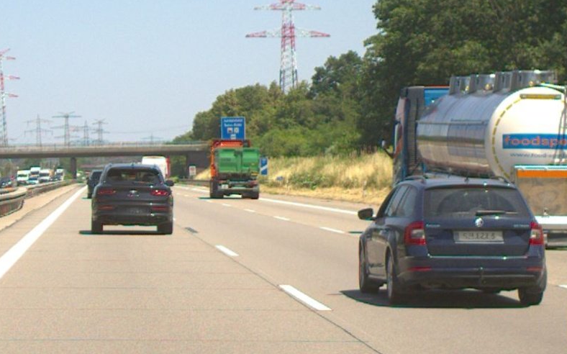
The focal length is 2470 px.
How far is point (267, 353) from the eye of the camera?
20.8m

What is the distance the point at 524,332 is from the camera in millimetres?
23858

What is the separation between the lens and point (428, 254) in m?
27.4

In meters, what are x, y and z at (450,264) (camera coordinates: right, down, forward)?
(1.76, 0.92, 26.25)

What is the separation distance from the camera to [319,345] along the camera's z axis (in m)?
21.7

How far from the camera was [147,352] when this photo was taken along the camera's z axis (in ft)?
67.9

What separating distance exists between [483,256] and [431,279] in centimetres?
85

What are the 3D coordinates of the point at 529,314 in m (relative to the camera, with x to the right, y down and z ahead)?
(2.64, 1.48, 26.80)

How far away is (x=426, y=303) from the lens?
27.0 m

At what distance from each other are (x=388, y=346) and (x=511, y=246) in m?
4.59

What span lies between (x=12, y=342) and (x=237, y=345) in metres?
2.08

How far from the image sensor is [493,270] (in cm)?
2620

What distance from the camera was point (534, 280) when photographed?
2615cm

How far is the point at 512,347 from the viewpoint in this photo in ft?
70.8

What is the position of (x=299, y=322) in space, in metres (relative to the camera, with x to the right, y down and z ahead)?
(0.17, 1.47, 25.07)
